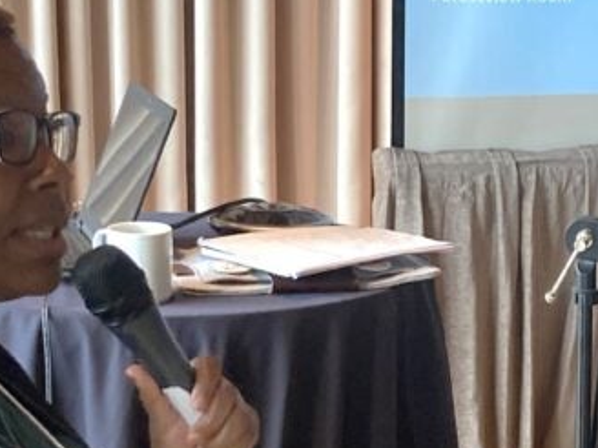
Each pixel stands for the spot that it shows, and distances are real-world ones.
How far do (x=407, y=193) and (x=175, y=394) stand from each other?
5.82 ft

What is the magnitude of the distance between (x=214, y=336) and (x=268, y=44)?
4.11 feet

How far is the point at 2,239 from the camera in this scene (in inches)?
49.4

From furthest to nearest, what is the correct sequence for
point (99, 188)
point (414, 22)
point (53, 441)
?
point (414, 22)
point (99, 188)
point (53, 441)

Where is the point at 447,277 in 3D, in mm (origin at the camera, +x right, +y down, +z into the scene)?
(269, 97, 3254)

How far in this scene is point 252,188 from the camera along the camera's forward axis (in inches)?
130

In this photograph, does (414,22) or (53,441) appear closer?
(53,441)

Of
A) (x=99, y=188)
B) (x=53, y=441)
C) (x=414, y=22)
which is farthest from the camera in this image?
(x=414, y=22)

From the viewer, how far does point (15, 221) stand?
1.26m

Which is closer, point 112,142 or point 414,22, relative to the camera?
point 112,142

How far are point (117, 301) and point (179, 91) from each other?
1.81m

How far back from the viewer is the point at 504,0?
128 inches

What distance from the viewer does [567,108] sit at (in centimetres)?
332

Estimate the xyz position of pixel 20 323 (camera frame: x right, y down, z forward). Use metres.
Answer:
(-0.32, 0.12, 2.11)

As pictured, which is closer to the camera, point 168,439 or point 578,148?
point 168,439

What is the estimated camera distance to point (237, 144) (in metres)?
3.30

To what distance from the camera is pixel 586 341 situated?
208 cm

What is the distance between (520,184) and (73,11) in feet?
2.77

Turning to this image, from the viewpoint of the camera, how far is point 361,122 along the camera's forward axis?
3.32 meters

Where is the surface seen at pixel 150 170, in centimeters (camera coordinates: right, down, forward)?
(-19, -7, 236)

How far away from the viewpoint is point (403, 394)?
2.24m

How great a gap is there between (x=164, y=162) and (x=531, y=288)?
70 cm

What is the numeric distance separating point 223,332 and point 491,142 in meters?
1.34
